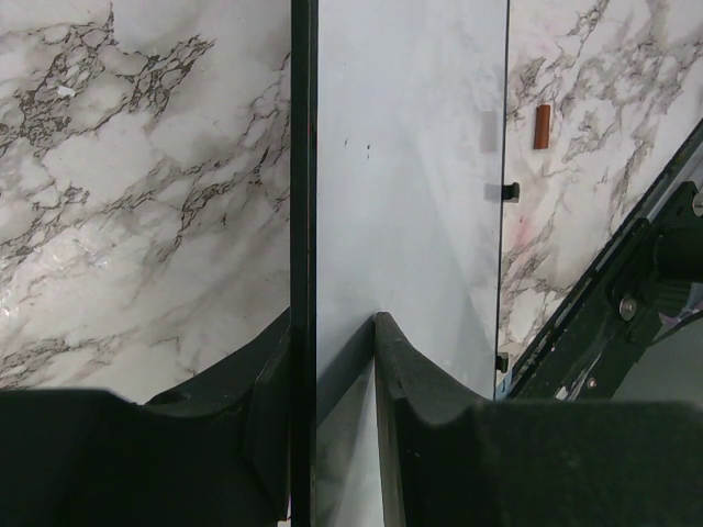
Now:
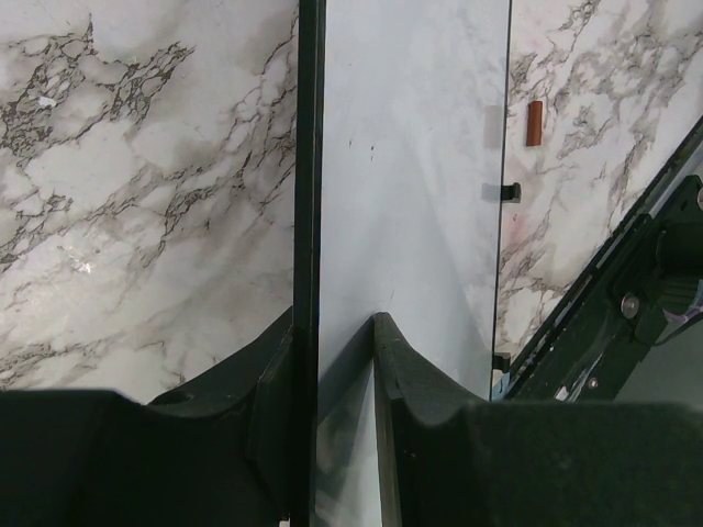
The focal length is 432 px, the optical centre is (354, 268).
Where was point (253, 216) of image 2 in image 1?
[269, 213]
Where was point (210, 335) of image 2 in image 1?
[224, 331]
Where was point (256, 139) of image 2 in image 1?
[274, 135]
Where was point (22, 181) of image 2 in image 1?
[39, 172]
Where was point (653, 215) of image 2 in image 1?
[650, 220]
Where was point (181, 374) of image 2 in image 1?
[195, 371]
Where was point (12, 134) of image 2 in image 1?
[30, 124]
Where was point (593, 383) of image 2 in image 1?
[592, 383]
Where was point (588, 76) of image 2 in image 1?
[593, 81]
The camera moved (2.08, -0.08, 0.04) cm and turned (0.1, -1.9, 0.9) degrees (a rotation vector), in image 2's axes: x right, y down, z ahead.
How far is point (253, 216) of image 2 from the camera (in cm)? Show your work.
In image 1: (269, 213)
Lens distortion: small
Corrected for the turn = (269, 213) rotated by (-0.1, 1.9, -0.9) degrees = (283, 215)
Disparity in x = 283 - 253 = 30 px
Pixels from centre = 283 - 354 = -71 px
Depth = (focal length · move right - pixels from centre · move ahead) / disparity = (432 · 2.08 - (-71) · 0.04) / 30 = (898.56 - (-2.84)) / 30 = 901.4 / 30 = 30.0 cm
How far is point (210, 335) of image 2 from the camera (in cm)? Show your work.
In image 1: (224, 331)
Lens distortion: small
Corrected for the turn = (224, 331) rotated by (-0.1, 1.9, -0.9) degrees = (240, 333)
Disparity in x = 240 - 210 = 30 px
Pixels from centre = 240 - 354 = -114 px
Depth = (focal length · move right - pixels from centre · move ahead) / disparity = (432 · 2.08 - (-114) · 0.04) / 30 = (898.56 - (-4.56)) / 30 = 903.12 / 30 = 30.1 cm
